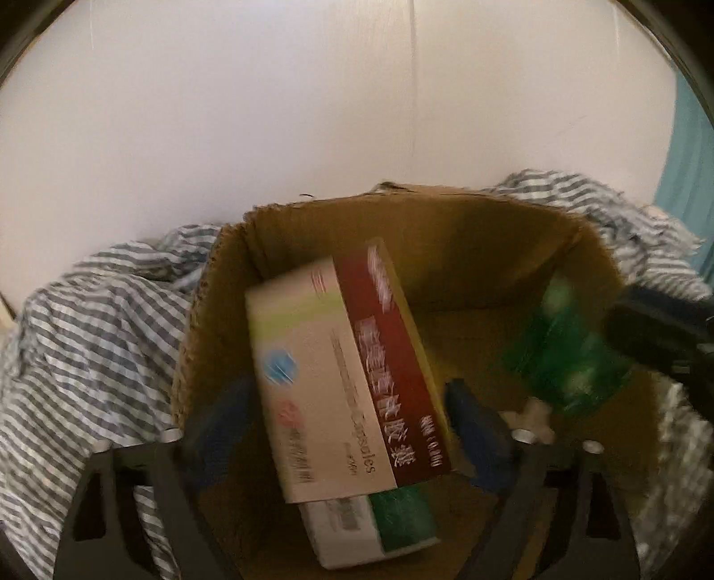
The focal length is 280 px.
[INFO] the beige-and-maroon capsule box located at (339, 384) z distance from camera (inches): 4.1
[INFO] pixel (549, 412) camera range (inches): 7.1
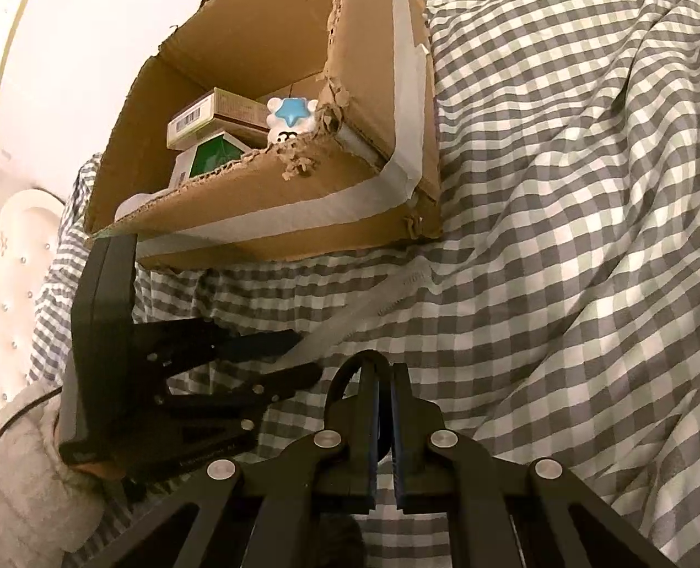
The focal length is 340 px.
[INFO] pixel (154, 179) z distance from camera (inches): 11.8
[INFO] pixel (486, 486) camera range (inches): 2.3
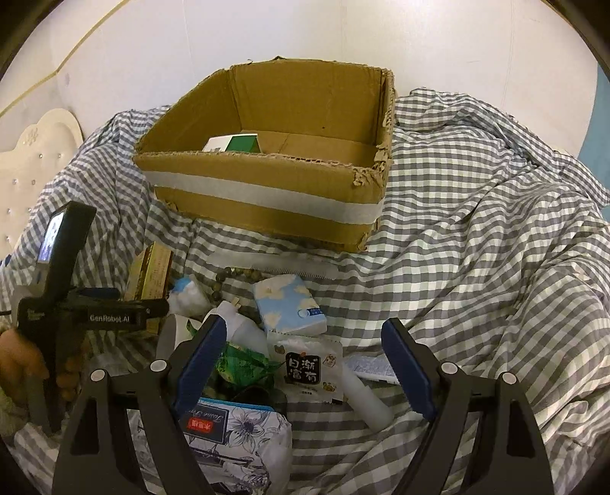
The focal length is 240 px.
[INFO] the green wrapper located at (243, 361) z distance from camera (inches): 6.6
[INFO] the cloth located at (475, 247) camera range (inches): 9.1
